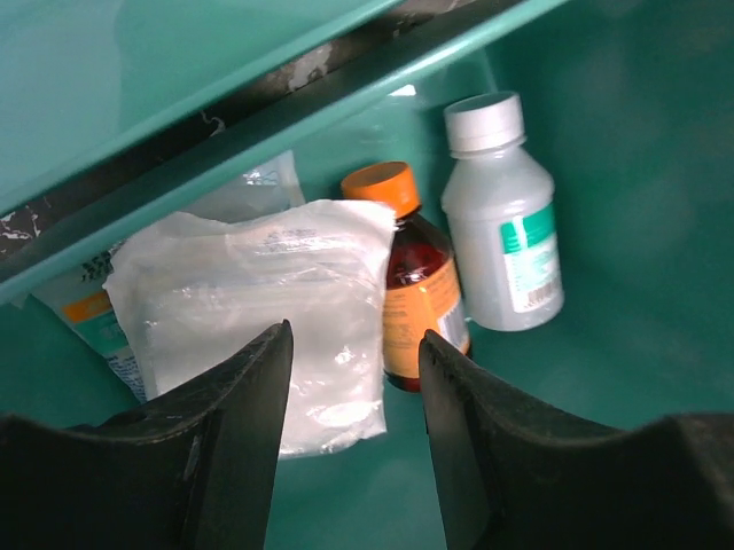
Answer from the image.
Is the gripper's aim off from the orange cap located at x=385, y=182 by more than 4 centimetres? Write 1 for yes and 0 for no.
0
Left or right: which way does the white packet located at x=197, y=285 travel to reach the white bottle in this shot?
Right.
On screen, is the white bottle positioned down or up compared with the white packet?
Up.
